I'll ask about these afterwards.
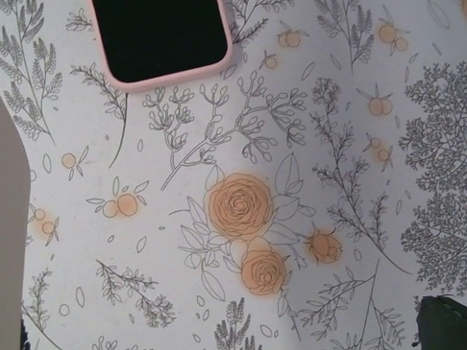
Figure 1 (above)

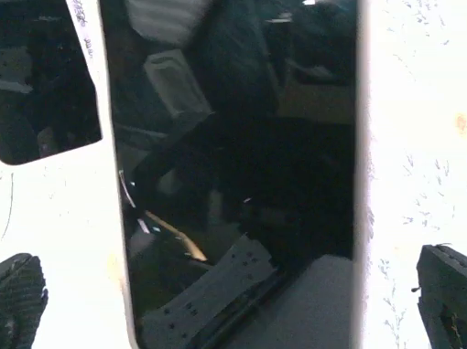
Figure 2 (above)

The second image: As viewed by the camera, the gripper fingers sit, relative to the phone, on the right.
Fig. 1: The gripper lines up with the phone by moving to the left.
